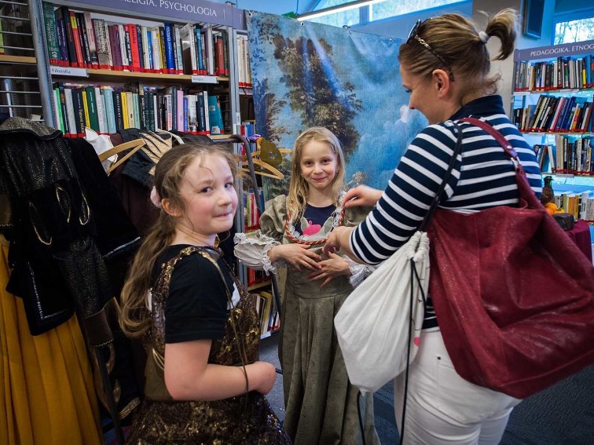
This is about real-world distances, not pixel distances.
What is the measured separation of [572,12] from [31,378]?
680cm

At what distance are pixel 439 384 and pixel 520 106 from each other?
16.0ft

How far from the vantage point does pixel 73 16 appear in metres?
2.21

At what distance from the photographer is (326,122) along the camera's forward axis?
9.96 ft

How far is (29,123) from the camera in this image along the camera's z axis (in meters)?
1.46

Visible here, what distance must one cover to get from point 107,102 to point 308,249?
156 cm

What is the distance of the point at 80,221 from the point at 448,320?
1.27 meters

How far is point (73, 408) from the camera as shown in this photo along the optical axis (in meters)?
1.58

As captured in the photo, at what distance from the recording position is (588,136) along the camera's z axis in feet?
14.1

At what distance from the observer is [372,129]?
3.33 meters

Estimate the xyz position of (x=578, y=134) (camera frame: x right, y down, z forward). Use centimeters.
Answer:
(302, -94, 436)

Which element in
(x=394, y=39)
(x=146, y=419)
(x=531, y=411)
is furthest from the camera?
(x=394, y=39)

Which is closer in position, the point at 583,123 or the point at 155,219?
the point at 155,219

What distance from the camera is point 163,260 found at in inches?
39.3

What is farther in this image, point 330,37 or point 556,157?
point 556,157

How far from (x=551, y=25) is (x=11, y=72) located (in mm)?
6296

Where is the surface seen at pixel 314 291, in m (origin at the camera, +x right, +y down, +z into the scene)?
(0.07, 0.28, 1.67)

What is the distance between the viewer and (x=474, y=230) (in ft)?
2.82

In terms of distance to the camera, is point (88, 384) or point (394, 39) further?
point (394, 39)

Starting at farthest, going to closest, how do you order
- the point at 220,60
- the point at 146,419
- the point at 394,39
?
the point at 394,39
the point at 220,60
the point at 146,419

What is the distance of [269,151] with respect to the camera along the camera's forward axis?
7.67ft

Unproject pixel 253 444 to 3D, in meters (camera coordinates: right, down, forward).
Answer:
(-0.11, 0.56, 1.05)

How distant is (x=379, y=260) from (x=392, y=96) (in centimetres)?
274
